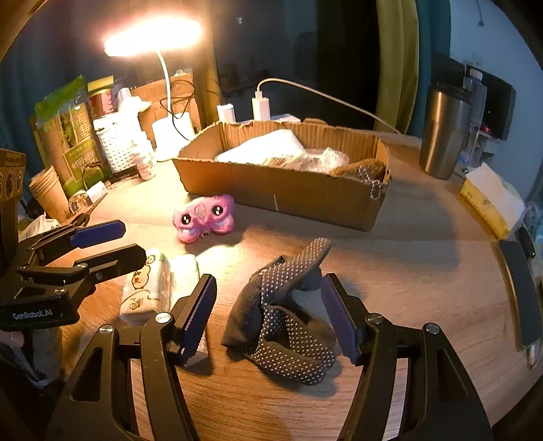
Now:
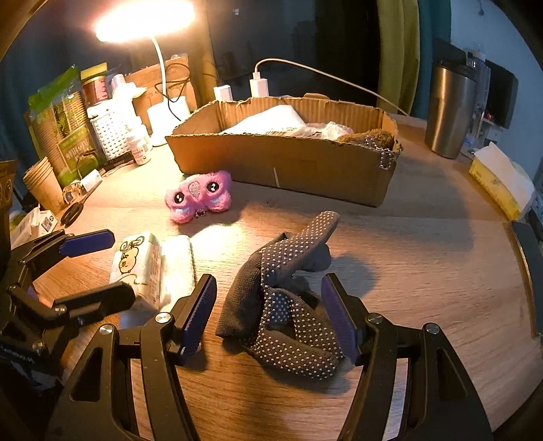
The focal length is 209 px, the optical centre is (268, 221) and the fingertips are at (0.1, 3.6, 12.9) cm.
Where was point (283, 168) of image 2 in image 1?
[282, 195]
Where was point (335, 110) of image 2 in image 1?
[332, 136]
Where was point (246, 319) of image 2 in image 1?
[248, 331]
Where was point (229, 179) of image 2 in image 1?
[232, 203]
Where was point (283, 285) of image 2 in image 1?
[280, 303]
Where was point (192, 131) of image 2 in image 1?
[197, 152]
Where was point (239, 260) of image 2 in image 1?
[241, 279]
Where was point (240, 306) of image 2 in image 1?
[243, 321]
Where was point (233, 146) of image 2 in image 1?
[237, 174]
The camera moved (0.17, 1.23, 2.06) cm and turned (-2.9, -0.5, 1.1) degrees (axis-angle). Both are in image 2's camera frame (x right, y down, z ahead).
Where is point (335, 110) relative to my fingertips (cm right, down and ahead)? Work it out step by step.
Match in image 1: (332, 136)
Lens distortion: too large to triangulate
Estimated depth ≈ 24.0 cm
Right of the camera ≈ 8.9 cm
Down from the camera ≈ -14.9 cm
Offset = (right, down, depth) - fingertips = (8.9, -14.9, 24.0) - (0.1, 3.6, 12.9) = (8.8, -18.5, 11.1) cm
Would the fingertips close on that exact spot? no
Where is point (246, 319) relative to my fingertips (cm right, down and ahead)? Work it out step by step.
Match in image 1: (248, 331)
Lens distortion: too large to triangulate
Estimated depth ≈ 12.2 cm
Right of the camera ≈ -1.4 cm
Down from the camera ≈ 6.2 cm
Offset = (right, down, depth) - fingertips = (-1.4, 6.2, 12.2) - (0.1, 3.6, 12.9) = (-1.5, 2.6, -0.7) cm
Would the fingertips close on that exact spot? no
